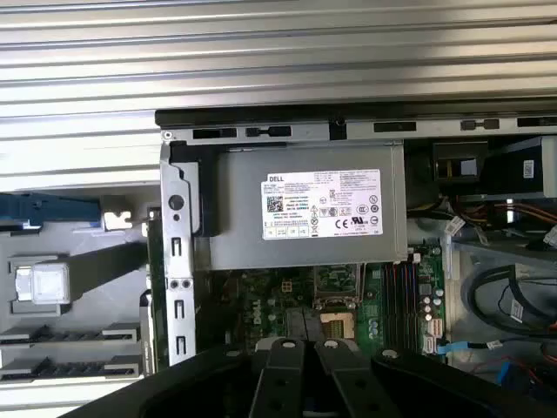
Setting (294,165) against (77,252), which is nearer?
(294,165)

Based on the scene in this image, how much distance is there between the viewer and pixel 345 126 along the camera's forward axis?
0.213m

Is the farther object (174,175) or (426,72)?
(426,72)

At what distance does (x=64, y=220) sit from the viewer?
0.935 ft

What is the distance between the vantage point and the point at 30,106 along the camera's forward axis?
0.376 metres

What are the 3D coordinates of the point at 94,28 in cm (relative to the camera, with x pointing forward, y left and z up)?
(37.5, 20.4, 20.4)

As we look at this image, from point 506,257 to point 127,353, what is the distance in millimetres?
383

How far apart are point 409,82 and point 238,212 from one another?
0.271 meters

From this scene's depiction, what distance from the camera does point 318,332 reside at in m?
0.134

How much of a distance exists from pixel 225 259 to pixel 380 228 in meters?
0.103

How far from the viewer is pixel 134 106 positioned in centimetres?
37.6

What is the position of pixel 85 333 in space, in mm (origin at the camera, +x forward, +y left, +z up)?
(368, 209, -131)

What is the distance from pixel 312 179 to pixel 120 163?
0.252m

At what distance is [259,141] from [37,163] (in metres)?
0.304

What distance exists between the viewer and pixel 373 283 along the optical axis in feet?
1.208

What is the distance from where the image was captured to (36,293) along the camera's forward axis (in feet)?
0.769

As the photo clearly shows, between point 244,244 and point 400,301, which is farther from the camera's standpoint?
point 400,301

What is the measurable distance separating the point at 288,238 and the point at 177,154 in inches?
3.41

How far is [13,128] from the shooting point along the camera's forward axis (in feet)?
1.235

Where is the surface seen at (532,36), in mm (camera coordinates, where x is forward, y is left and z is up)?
(377, -280, 196)

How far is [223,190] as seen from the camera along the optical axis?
0.728 ft
